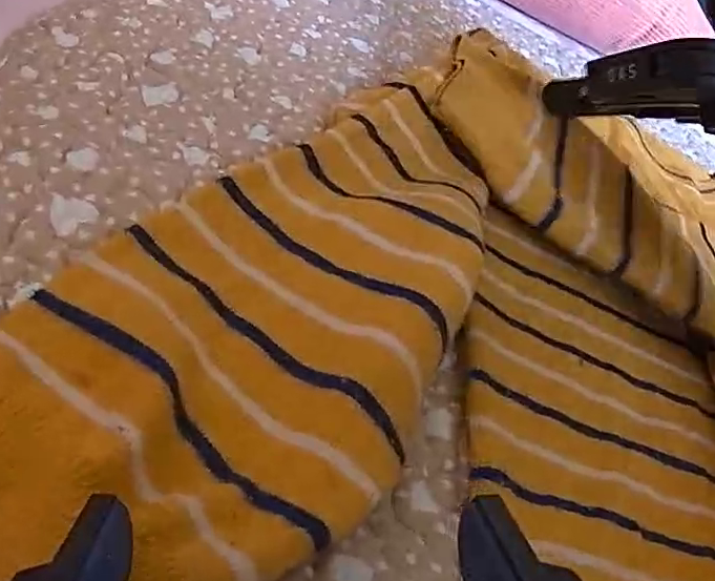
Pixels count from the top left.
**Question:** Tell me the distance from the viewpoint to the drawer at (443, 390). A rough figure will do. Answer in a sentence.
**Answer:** I can't spot any drawer.

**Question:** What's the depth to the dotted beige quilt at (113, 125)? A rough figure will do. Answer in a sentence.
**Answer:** Looking through the camera, the dotted beige quilt at (113, 125) is about 9 inches away.

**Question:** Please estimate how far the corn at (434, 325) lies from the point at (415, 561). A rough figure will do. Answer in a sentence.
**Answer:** I can't tell, because I don't see any corn.

